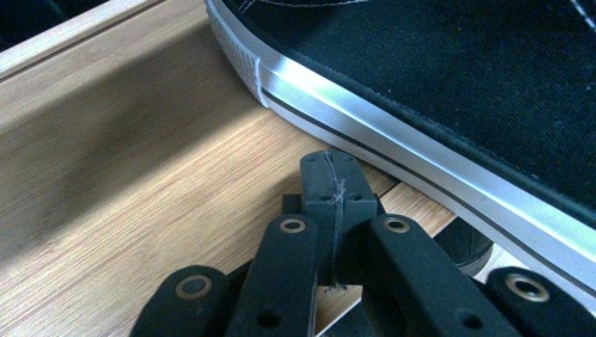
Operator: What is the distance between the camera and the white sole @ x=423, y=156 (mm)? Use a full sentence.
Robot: The depth of the white sole @ x=423, y=156 is 101 mm.
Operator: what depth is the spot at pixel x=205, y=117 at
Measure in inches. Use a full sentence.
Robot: The spot at pixel x=205, y=117 appears at a camera distance of 5.5 in.
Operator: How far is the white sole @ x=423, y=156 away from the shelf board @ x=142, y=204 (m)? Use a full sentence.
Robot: The real-world distance between the white sole @ x=423, y=156 and the shelf board @ x=142, y=204 is approximately 0.108 m.
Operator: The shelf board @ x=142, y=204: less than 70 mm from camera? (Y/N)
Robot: N
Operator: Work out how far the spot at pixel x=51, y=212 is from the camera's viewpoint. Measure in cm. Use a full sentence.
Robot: Seen from the camera, the spot at pixel x=51, y=212 lies at a depth of 12.5 cm.
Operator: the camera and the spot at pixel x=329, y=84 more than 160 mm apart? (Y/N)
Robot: N
